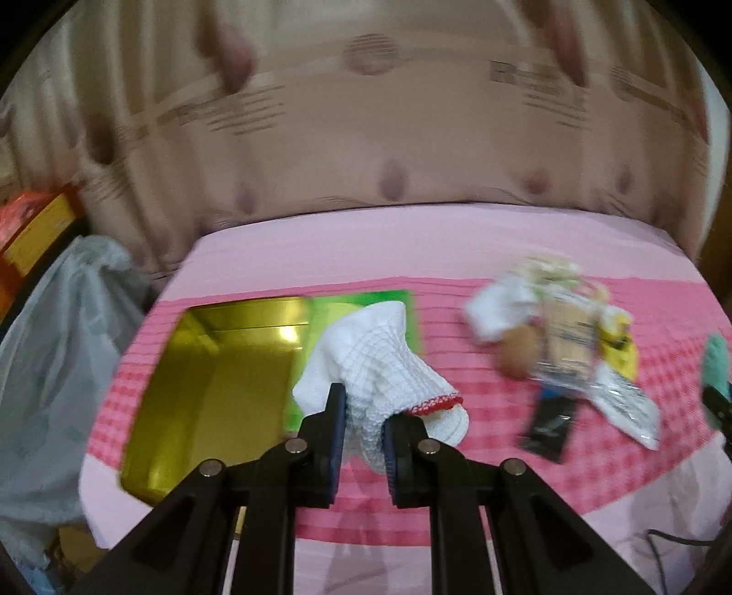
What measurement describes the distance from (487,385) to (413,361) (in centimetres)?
15.4

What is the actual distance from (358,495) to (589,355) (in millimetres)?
240

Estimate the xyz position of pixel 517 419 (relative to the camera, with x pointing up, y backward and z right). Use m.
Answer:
(-0.094, -0.211, 0.140)

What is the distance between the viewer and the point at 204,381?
0.284 metres

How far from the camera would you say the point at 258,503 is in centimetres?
5.4

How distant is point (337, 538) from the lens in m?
0.164

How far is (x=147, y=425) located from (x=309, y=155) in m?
0.468

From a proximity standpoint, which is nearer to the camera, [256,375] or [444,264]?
[256,375]

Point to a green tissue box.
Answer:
[362, 305]

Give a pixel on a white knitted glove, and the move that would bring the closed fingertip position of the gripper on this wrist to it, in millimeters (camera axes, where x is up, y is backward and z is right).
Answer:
[375,366], offset (12, 7, 7)

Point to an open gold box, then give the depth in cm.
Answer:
(215, 380), 28.4 cm

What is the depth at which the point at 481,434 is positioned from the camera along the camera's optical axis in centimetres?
20.7

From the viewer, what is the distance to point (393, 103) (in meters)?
0.351

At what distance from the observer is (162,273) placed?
0.540 m

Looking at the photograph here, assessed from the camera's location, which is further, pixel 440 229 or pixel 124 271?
pixel 124 271

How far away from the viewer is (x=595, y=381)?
0.194 m

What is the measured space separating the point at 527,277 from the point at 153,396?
1.451 ft

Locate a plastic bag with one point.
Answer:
(60, 366)

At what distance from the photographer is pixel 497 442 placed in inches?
7.85

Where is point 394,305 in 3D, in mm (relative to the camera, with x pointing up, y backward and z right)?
(5, -152, 18)
